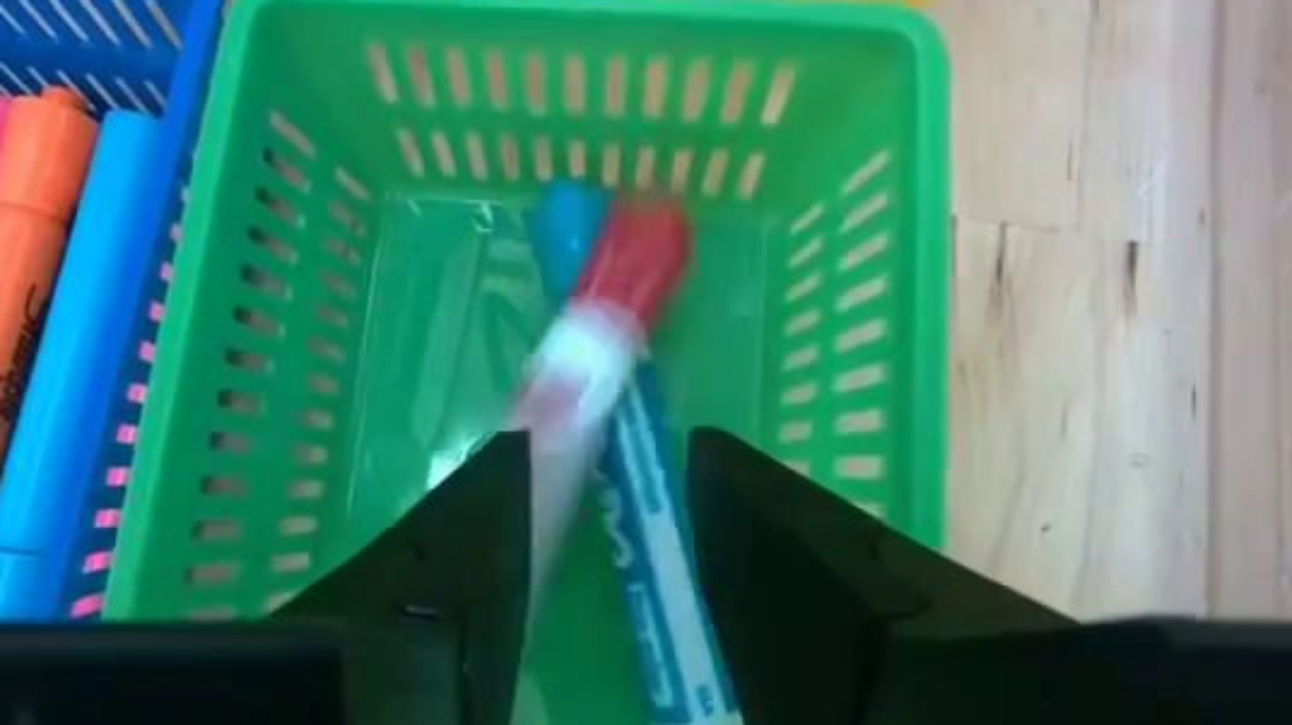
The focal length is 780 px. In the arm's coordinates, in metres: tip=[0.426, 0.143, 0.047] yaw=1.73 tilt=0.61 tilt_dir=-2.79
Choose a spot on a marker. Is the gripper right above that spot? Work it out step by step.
Marker: pixel (601, 350)
Going straight down, the gripper lands at: (627, 482)
Gap right in the image ≈ -0.003 m
Gap up in the image ≈ 0.023 m
Image right, in the arm's axes = (cos(yaw), sin(yaw)) = (cos(1.73), sin(1.73)) = (-0.159, 0.987)
Image up, in the arm's axes = (-sin(yaw), cos(yaw)) = (-0.987, -0.159)
Move = gap right · image right + gap up · image up = -0.003 · (-0.159, 0.987) + 0.023 · (-0.987, -0.159) = (-0.022, -0.007) m
Target = tip + move = (0.426, 0.143) + (-0.022, -0.007) = (0.404, 0.136) m
Distance to move = √((-0.022)² + (-0.007)²) = 0.023 m
Lined up (within 0.02 m)? 0.023 ≥ 0.02, so no
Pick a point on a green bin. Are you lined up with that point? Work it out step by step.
Green bin: pixel (263, 302)
Going straight down, the gripper lands at: (627, 482)
Gap right in the image ≈ -0.060 m
Gap up in the image ≈ 0.030 m
Image right, in the arm's axes = (cos(yaw), sin(yaw)) = (cos(1.73), sin(1.73)) = (-0.159, 0.987)
Image up, in the arm's axes = (-sin(yaw), cos(yaw)) = (-0.987, -0.159)
Move = gap right · image right + gap up · image up = -0.060 · (-0.159, 0.987) + 0.030 · (-0.987, -0.159) = (-0.020, -0.064) m
Target = tip + move = (0.426, 0.143) + (-0.020, -0.064) = (0.406, 0.079) m
Distance to move = √((-0.020)² + (-0.064)²) = 0.067 m
Lined up (within 0.02 m)? 0.067 ≥ 0.02, so no
